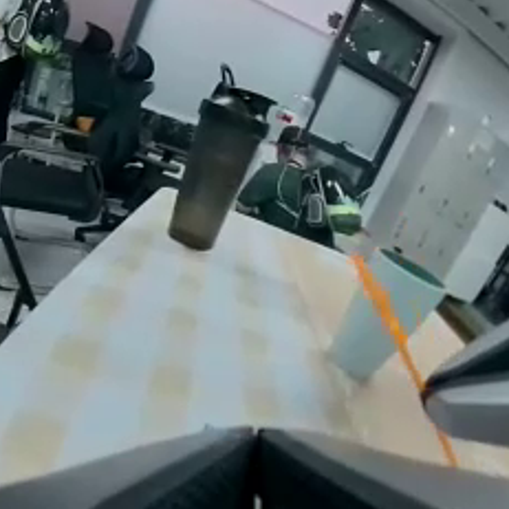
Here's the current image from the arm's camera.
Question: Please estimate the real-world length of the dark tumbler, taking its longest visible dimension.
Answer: About 20.9 centimetres

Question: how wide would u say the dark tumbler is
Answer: About 7.7 centimetres

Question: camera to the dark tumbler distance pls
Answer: About 40.4 centimetres

